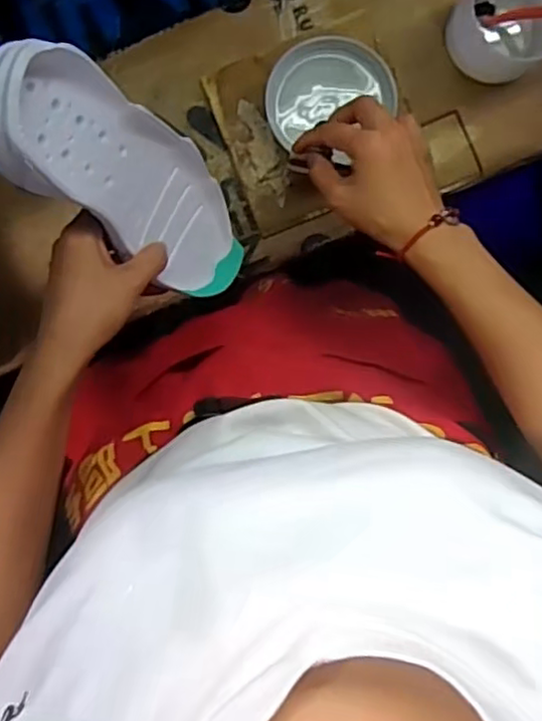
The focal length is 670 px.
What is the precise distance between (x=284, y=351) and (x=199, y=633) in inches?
9.88

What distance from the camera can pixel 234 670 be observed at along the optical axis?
9.01 inches

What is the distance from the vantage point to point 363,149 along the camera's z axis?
0.452 meters

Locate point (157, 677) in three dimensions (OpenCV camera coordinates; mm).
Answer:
(-38, 102, 234)

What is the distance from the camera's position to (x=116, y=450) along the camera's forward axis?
0.458m

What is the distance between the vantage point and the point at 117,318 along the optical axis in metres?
0.419

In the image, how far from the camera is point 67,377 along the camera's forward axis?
405 mm

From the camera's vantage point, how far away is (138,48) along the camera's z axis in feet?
2.007

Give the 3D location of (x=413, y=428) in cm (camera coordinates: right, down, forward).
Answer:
(8.3, 3.7, 40.3)

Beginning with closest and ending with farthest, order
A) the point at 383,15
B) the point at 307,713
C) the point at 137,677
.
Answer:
the point at 307,713, the point at 137,677, the point at 383,15

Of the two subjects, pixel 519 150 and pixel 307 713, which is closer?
pixel 307 713

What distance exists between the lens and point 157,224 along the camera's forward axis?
1.530 feet

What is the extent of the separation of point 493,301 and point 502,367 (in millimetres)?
43

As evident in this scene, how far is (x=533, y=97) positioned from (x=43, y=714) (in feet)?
2.068

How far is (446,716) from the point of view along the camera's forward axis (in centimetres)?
20.5

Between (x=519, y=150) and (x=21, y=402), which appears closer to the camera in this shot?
(x=21, y=402)

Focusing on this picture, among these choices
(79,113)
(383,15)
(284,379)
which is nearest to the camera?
(79,113)

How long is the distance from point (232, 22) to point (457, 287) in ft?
1.158

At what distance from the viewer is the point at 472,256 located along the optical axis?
45.5cm

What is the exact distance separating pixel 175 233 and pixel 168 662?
31.7cm

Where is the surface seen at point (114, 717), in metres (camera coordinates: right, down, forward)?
(-0.050, 0.111, 0.227)

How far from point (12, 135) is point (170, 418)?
0.706ft

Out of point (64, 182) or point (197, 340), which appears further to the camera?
point (197, 340)
